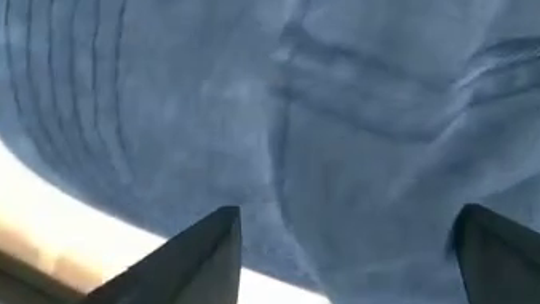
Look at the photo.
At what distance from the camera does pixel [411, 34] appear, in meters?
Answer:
about 0.110 meters
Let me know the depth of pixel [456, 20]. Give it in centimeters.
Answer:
about 10.9 centimeters
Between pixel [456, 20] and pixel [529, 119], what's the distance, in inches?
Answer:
about 1.1 inches
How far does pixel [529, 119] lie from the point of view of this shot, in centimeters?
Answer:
about 11.4 centimeters
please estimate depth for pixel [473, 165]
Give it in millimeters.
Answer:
about 116 millimeters
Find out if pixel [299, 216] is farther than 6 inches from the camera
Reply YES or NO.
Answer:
NO
